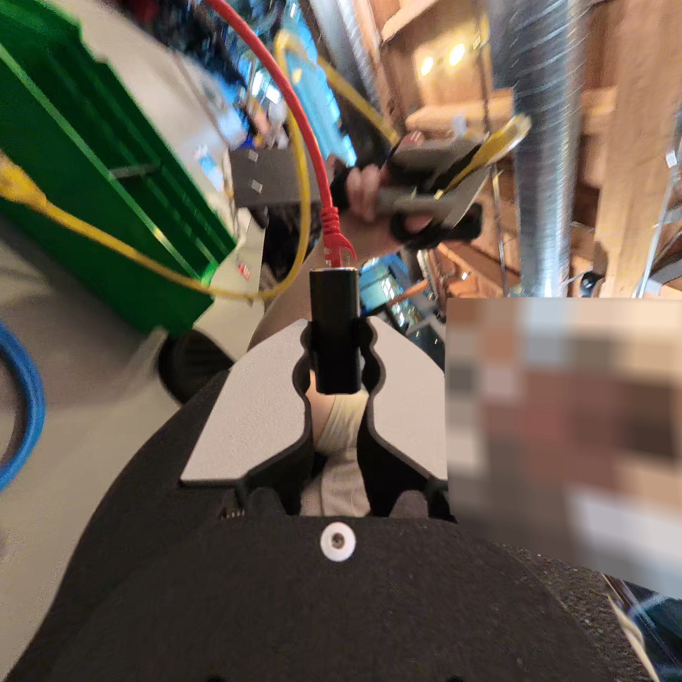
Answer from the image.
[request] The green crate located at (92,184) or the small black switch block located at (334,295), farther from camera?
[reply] The green crate
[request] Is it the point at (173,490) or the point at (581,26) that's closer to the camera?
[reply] The point at (173,490)
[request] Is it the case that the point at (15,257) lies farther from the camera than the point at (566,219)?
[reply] No
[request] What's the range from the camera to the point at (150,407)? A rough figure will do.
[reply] 29 cm
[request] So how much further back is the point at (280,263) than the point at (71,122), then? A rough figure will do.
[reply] 189 cm
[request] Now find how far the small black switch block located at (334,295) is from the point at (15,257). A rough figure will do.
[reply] 30 cm
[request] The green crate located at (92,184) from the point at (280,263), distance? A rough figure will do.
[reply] 208 cm
